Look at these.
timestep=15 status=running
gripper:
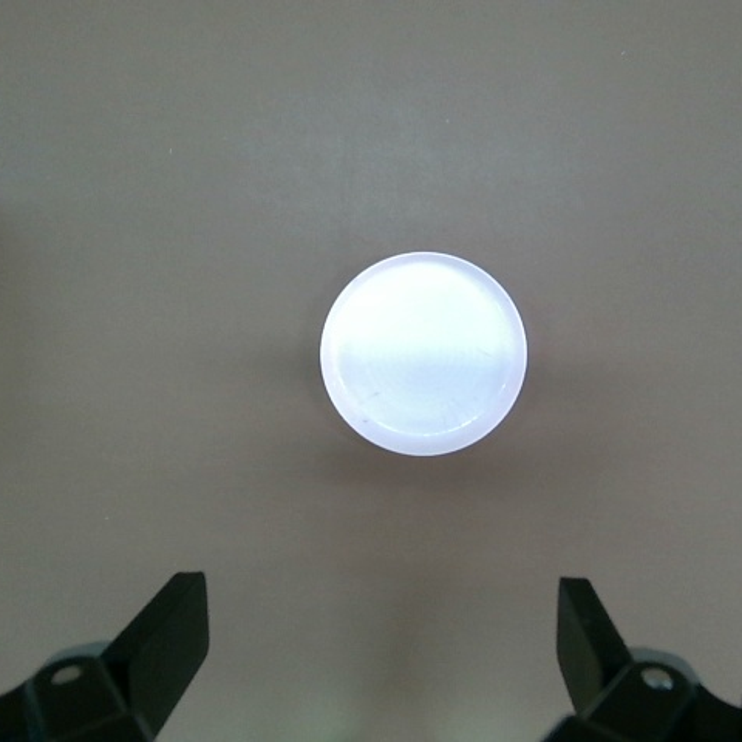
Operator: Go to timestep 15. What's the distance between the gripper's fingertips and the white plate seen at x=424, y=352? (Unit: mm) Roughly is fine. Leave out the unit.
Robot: 389
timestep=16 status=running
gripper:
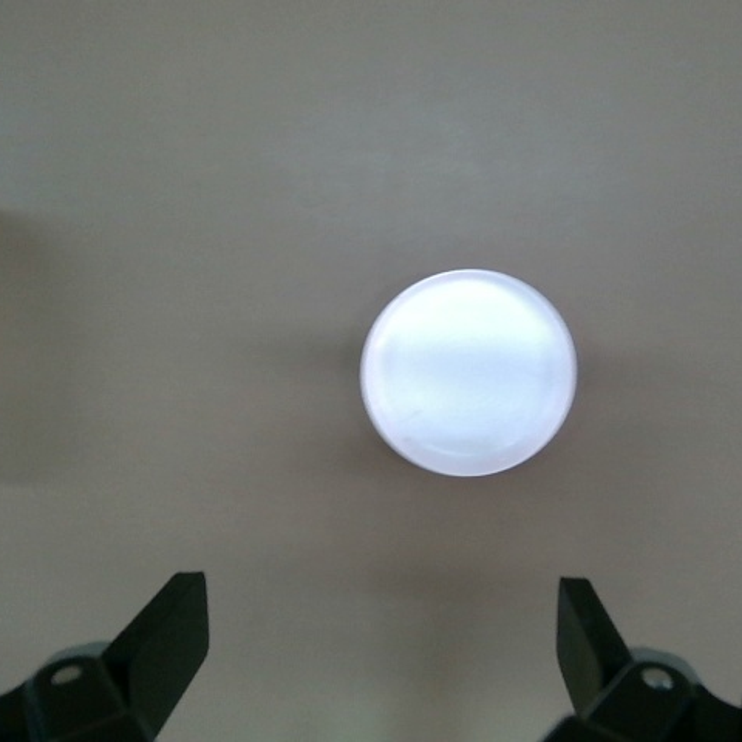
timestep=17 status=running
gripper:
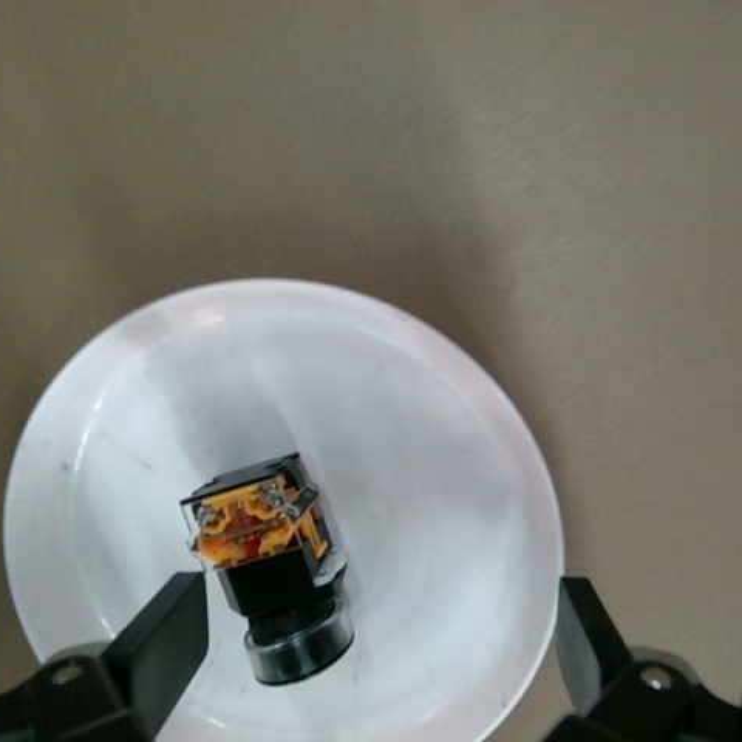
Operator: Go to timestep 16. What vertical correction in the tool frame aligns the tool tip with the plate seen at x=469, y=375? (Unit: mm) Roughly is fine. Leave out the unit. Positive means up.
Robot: 15
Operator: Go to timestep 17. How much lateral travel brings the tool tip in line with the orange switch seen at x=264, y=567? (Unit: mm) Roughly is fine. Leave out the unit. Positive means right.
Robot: -39
